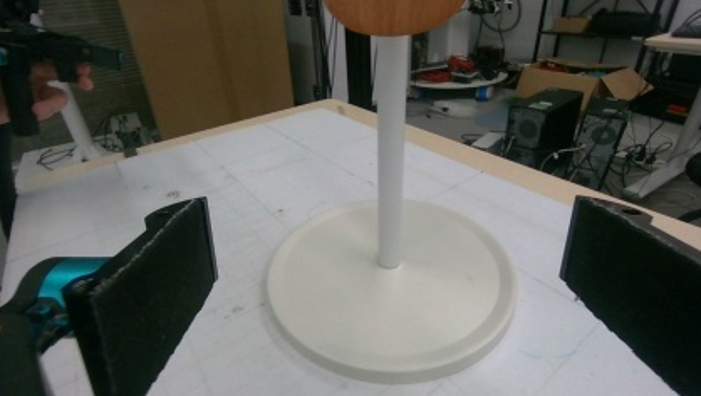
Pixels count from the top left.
**Has point 155,101 got more than 80 centimeters of space between it and the camera?**
yes

**depth of point 240,106
(Unit: centimeters) Number only.**
200.8

**Distance of point 15,20 from the lens in centimeters? Number only.**
37.4

**i need the depth for point 554,195
(Unit: centimeters) Number only.**
41.8

**Can you measure point 240,106 to point 15,20 in centimeters? Number only.**
168.6

**Estimate depth: point 638,289. (Unit: centimeters) Number only.**
7.0

**For this photo, is point 225,56 or point 210,156 closer to the camera?**
point 210,156

